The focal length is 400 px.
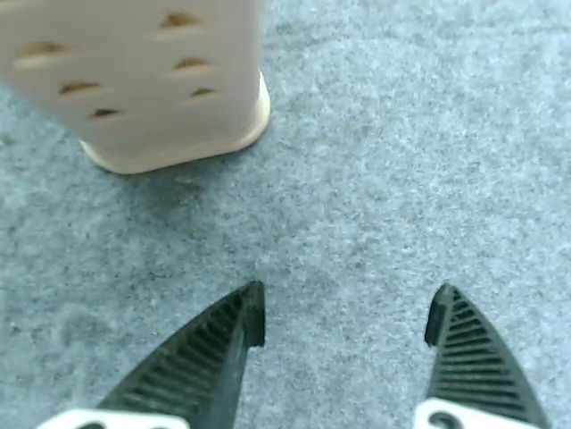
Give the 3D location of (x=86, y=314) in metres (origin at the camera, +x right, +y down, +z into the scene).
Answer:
(-0.075, 0.035, 0.145)

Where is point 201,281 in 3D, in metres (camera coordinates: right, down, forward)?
(-0.035, 0.025, 0.151)

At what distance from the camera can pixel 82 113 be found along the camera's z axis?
0.105m

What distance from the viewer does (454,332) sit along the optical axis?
9.9cm

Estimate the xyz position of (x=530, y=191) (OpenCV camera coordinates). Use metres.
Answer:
(0.099, -0.010, 0.171)

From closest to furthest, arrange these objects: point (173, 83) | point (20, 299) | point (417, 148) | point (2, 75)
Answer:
point (2, 75) → point (173, 83) → point (20, 299) → point (417, 148)

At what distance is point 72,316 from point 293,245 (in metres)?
0.083

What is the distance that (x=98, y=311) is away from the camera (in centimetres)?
14.6

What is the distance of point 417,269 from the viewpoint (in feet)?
0.527

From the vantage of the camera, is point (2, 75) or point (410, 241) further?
point (410, 241)

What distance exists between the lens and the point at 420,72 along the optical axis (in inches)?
6.76

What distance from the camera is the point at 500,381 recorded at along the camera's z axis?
8.2 cm

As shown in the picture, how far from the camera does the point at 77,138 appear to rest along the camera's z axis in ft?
0.499

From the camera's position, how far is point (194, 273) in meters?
0.151

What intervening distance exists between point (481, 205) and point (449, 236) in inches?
0.77

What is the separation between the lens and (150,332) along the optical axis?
0.147 metres

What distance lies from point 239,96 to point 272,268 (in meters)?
0.065

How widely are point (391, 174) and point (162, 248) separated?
94 millimetres

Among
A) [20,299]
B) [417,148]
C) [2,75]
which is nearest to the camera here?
[2,75]

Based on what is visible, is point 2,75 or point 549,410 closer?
point 2,75

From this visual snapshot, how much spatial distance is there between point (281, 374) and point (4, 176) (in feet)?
0.411

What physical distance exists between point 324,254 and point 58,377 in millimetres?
105
